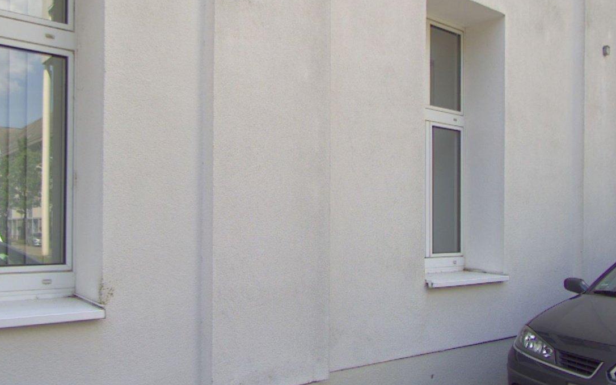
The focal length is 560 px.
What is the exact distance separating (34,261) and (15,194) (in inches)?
16.4

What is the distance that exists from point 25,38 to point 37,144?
775 mm

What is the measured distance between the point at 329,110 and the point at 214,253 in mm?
1327

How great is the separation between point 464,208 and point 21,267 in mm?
3928

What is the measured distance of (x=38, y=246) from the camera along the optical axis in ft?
11.0

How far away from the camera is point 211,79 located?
3076mm

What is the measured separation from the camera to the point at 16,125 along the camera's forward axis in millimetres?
3312

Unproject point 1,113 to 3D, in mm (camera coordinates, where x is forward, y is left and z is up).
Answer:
(3231, 1857, 466)

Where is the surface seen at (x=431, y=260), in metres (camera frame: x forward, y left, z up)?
(5.23, -1.12, -0.60)

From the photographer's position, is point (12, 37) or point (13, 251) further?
point (13, 251)

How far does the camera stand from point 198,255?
3.09m

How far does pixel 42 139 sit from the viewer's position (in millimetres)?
3407

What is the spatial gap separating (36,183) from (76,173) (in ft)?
2.23

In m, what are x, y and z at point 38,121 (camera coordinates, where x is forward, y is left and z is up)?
(3.41, 1.71, 0.44)

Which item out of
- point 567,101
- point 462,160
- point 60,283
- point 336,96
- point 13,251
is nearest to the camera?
point 60,283

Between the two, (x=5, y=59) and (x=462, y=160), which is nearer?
(x=5, y=59)

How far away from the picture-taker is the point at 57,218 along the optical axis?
2964 millimetres

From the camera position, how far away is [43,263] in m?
3.13

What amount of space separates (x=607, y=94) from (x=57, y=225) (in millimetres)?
6033

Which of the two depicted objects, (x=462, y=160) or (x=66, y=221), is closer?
(x=66, y=221)

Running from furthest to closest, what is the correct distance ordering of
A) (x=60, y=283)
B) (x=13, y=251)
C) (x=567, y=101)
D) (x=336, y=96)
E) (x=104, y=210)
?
1. (x=567, y=101)
2. (x=336, y=96)
3. (x=13, y=251)
4. (x=60, y=283)
5. (x=104, y=210)

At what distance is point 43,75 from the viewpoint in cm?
345

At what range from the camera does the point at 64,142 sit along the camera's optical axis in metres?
3.00
